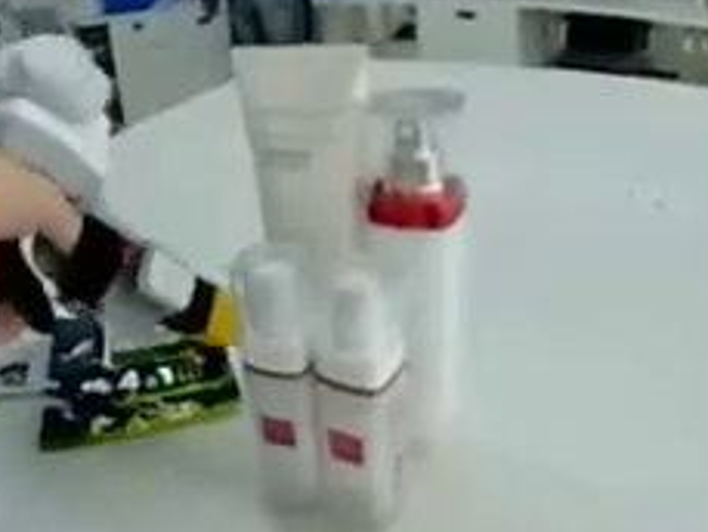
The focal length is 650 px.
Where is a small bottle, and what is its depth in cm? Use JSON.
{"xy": [360, 351], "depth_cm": 22.3}
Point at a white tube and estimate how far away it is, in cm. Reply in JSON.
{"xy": [298, 88], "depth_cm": 25.1}
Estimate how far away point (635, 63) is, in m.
2.533
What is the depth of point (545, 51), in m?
2.463
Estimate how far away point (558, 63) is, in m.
2.604
